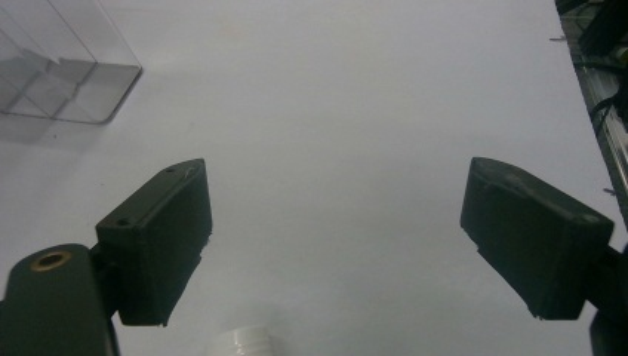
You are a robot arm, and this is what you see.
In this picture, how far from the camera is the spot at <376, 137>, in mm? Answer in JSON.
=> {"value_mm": 195}
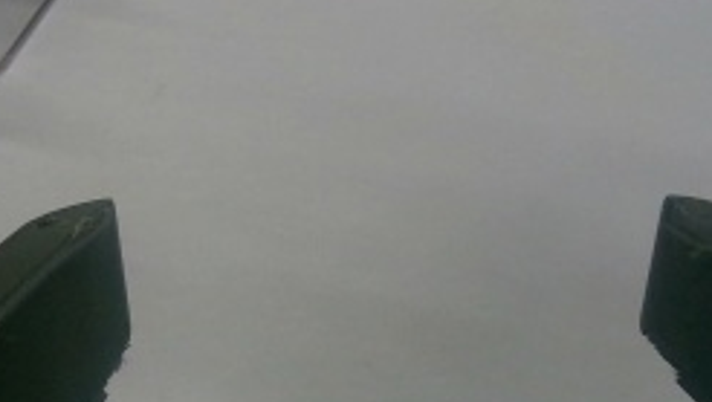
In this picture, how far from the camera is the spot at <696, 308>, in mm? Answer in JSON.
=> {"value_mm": 85}
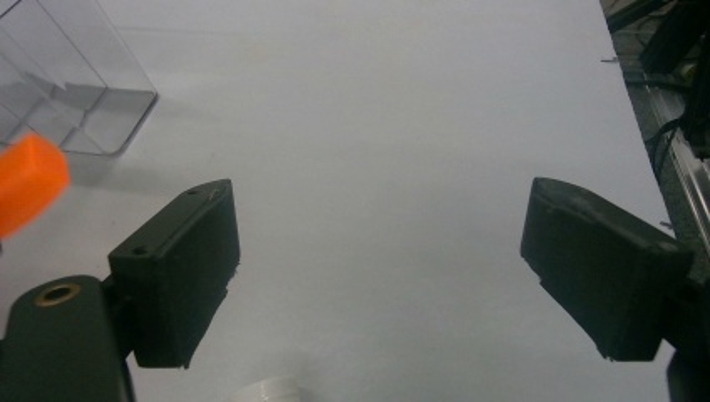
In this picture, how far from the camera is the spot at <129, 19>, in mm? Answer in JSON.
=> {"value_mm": 307}
